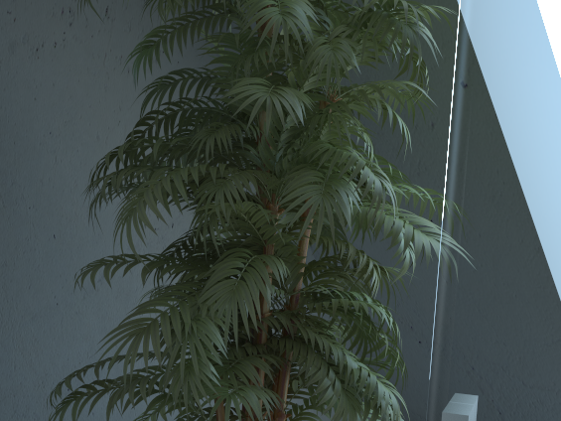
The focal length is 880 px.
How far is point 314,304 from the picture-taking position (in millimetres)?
2121

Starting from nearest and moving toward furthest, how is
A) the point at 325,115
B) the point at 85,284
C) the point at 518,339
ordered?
the point at 518,339, the point at 325,115, the point at 85,284

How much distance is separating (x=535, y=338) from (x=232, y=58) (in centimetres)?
165

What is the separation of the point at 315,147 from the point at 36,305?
4.61ft

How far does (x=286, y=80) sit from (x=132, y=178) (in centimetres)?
42

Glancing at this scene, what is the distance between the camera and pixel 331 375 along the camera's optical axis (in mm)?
1923

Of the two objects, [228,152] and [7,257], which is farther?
[7,257]

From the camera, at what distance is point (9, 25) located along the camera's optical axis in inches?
110

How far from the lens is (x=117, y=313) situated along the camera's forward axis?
3048mm

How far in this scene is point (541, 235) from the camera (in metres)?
0.47

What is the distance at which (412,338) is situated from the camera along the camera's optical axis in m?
3.44

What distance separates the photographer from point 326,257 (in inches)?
88.1

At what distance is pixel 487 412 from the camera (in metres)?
0.47

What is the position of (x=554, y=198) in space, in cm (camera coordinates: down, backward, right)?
(-1, -47, 14)

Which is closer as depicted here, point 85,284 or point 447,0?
point 447,0

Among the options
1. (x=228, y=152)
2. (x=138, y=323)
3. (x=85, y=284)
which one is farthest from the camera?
(x=85, y=284)

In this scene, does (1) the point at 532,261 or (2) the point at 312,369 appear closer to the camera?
(1) the point at 532,261

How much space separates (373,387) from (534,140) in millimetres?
1479

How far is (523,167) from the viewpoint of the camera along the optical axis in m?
0.47

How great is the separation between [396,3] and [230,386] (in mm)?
891

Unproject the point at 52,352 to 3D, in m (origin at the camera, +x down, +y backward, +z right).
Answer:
(0.47, -2.89, -0.76)

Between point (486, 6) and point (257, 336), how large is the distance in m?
1.63

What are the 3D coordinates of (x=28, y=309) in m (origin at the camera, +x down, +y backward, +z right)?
(0.32, -2.84, -0.82)
